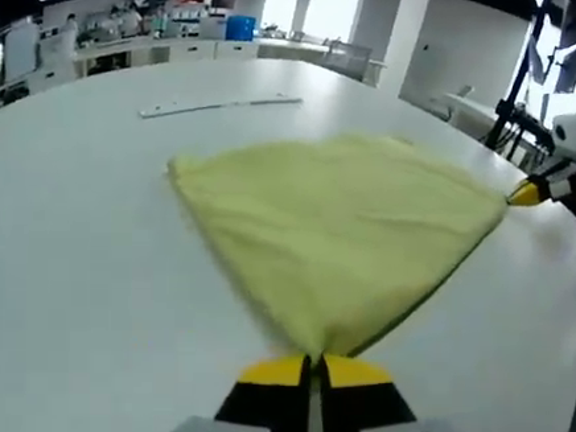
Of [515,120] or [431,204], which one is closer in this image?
[431,204]

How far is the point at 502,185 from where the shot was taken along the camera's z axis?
15.49 inches

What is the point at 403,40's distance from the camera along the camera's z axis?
11.525 ft

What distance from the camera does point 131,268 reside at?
0.16 metres

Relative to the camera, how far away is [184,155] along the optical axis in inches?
10.97

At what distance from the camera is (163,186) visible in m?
0.23

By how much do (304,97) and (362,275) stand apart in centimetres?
47.0

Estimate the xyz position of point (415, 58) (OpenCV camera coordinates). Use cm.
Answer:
(221.2, -292.3, 415.6)

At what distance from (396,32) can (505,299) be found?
4.52 metres

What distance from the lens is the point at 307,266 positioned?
0.568ft

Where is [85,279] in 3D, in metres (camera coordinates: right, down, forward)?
(-0.132, 0.036, 0.143)

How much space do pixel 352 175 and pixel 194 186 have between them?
0.16 meters

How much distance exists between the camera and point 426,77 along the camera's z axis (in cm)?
413.3

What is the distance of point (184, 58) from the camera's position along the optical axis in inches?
73.40

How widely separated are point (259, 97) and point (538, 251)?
51.2 centimetres

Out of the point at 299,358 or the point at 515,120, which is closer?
the point at 299,358

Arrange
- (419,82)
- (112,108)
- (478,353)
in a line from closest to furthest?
(478,353)
(112,108)
(419,82)

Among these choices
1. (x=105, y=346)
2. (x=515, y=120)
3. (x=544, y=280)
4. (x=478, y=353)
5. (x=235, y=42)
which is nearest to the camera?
(x=105, y=346)

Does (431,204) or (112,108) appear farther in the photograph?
(112,108)

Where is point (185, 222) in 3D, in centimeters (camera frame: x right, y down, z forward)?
(-7.5, 0.4, 19.8)

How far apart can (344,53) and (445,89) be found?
253.6 cm

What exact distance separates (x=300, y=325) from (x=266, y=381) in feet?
0.19

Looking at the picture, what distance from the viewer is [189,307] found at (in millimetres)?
144
